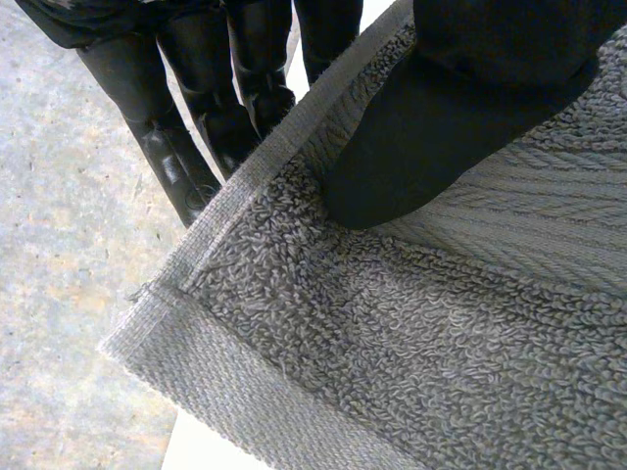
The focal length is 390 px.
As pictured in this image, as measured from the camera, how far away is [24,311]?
455 mm

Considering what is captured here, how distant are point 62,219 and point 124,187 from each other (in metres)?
0.08

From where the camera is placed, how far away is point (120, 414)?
0.50 metres

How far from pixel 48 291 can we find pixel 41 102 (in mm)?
228

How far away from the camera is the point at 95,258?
486 mm

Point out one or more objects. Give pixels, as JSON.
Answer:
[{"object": "towel", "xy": [411, 342]}]

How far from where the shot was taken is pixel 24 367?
45.7 centimetres

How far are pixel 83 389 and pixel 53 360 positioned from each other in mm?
52

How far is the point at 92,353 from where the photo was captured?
1.601ft

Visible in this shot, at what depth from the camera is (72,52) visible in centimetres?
46.9

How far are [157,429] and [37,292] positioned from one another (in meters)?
0.24

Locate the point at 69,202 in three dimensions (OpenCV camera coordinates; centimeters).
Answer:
(-30.3, -4.5, 47.2)

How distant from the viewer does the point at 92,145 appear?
0.48 meters

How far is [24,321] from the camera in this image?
45.5cm

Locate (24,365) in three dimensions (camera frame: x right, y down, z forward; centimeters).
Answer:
(-34.7, 15.3, 45.7)
